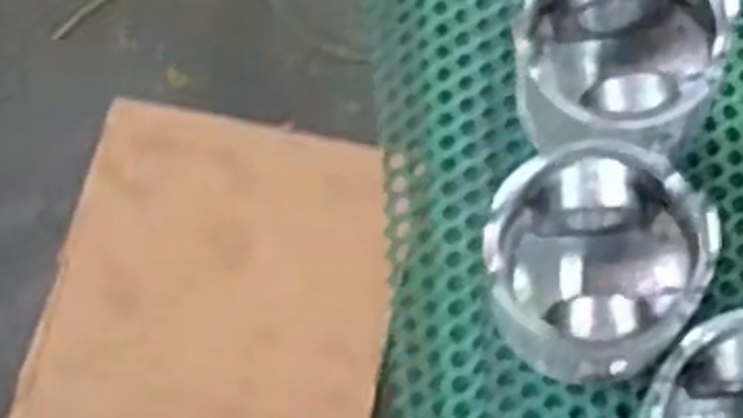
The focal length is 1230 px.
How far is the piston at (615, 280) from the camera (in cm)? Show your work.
Edges: (601, 143), (601, 384)
Physical size ≈ 10.4 cm
Apparent size = 384 − 143 = 241 px
Distance = focal length × physical size ÷ apparent size = 1230 × 10.4 ÷ 241 = 53.1 cm
